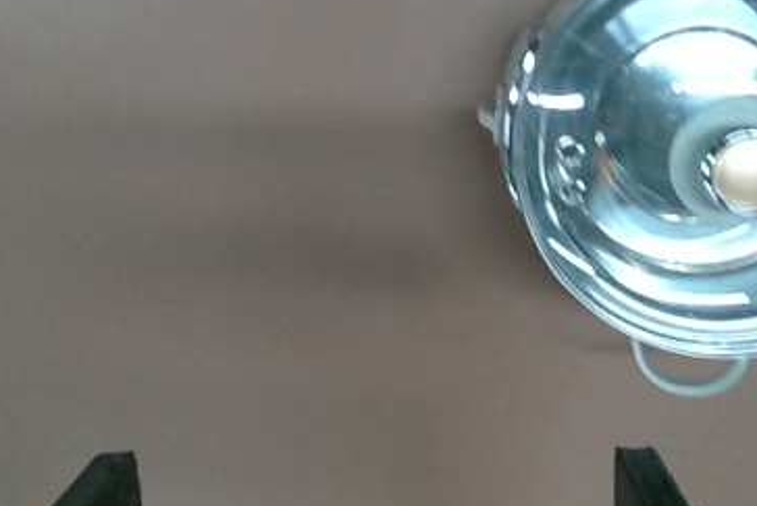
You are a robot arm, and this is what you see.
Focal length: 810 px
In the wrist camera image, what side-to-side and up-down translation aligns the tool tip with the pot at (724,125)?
Depth aside, aligning with the pot at (724,125) needs a move of 16.0 cm right and 5.4 cm up.
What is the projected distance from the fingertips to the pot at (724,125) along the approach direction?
The along-axis distance from the fingertips to the pot at (724,125) works out to 24.6 cm.
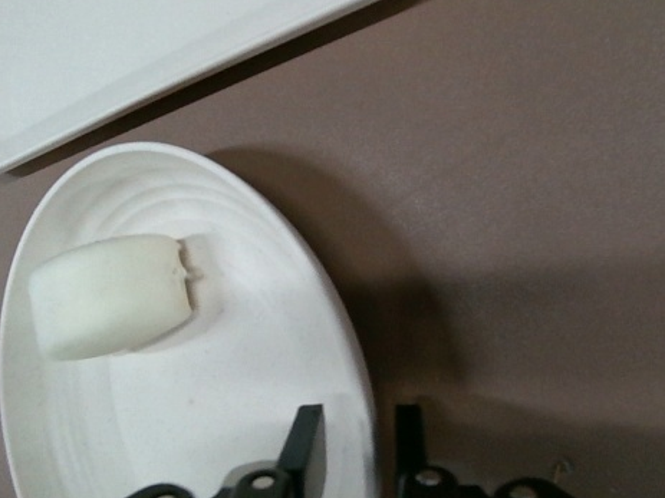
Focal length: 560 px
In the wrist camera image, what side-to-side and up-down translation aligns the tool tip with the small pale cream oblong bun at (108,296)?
Depth aside, aligning with the small pale cream oblong bun at (108,296) needs a move of 8.4 cm left and 3.7 cm up.
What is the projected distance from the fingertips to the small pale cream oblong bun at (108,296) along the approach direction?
The along-axis distance from the fingertips to the small pale cream oblong bun at (108,296) works out to 2.5 cm.
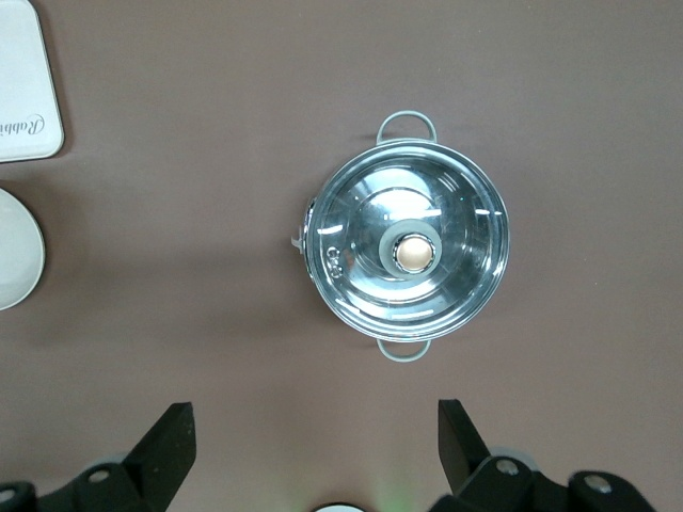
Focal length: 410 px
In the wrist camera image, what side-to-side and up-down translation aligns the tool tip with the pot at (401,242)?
Depth aside, aligning with the pot at (401,242) needs a move of 7.4 cm right and 4.4 cm up.
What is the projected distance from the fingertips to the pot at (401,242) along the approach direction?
The along-axis distance from the fingertips to the pot at (401,242) works out to 27.8 cm.
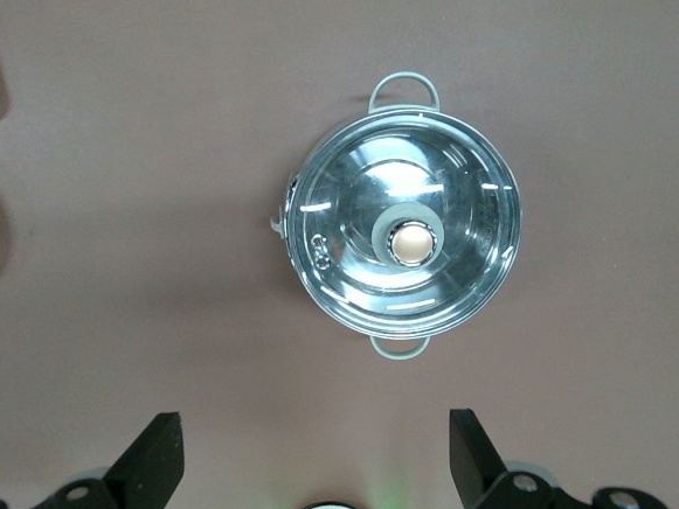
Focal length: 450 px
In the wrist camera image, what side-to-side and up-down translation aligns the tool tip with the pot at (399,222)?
Depth aside, aligning with the pot at (399,222) needs a move of 6.1 cm right and 5.9 cm up.
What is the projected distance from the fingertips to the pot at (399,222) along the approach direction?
The along-axis distance from the fingertips to the pot at (399,222) works out to 25.9 cm.
